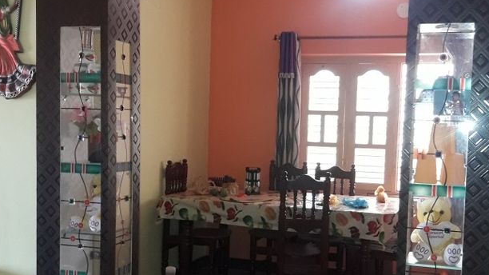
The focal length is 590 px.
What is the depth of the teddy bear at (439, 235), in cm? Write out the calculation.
Opposite edges: (436, 197), (436, 263)
Real size ≈ 24.3 cm
Size in pixels = 263 - 197 = 66 px
Distance = focal length × real size / size in pixels = 590 × 24.3 / 66 = 217.2 cm
